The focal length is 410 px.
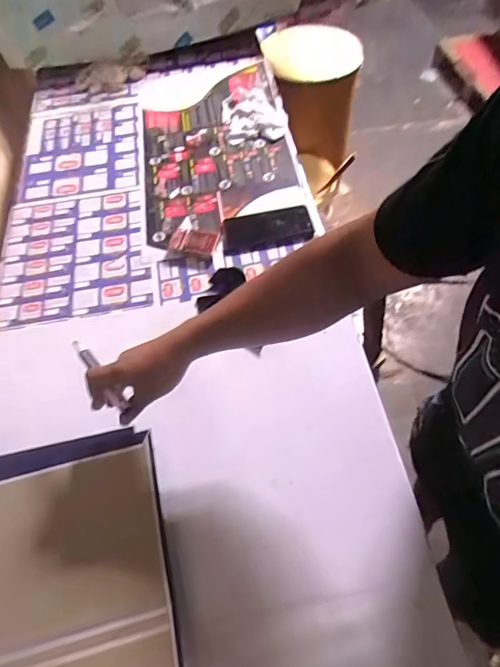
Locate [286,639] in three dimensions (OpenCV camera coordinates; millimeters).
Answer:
(40, 338, 457)

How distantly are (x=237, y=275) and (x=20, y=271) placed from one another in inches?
15.74

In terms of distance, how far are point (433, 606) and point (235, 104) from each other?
0.992 metres

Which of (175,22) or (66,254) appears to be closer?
(66,254)

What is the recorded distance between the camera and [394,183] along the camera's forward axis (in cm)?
209.1

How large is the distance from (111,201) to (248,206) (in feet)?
0.933

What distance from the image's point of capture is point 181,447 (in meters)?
0.571

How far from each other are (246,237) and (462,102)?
211.9cm

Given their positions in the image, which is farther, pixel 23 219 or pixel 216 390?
pixel 23 219

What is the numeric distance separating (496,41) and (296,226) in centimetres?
219.0

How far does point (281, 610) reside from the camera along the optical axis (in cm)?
47.2

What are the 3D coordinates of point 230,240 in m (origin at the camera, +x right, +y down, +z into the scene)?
(-0.036, -0.172, 0.762)

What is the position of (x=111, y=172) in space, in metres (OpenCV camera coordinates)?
(-0.299, -0.347, 0.892)

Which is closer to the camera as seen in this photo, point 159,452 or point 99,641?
point 99,641

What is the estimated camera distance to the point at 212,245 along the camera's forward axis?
75.7cm

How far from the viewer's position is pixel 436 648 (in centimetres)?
43.7

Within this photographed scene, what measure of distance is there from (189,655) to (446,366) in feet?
4.029

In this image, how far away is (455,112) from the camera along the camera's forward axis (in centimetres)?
219.6

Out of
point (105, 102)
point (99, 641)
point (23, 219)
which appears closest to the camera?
point (99, 641)

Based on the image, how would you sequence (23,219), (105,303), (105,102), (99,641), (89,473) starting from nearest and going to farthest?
(99,641) < (89,473) < (105,303) < (23,219) < (105,102)

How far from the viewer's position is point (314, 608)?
1.544 feet

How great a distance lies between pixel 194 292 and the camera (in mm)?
708

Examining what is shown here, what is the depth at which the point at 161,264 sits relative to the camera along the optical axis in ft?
2.472
